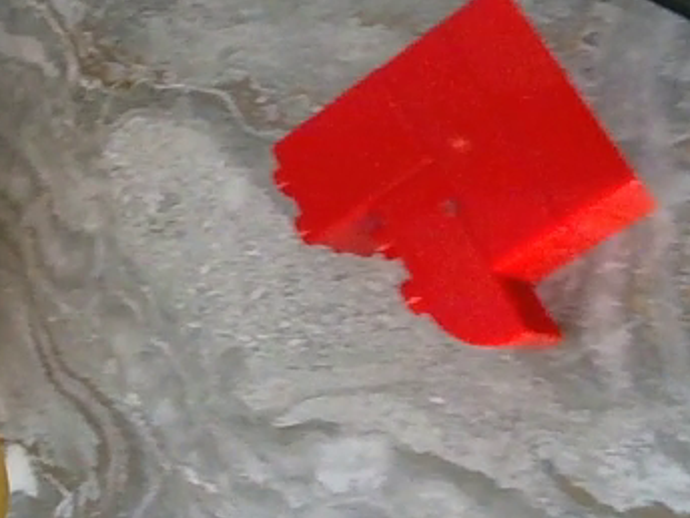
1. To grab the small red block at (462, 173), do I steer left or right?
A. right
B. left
A
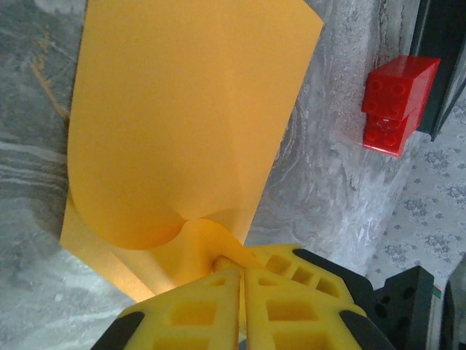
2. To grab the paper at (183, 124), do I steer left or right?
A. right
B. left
B
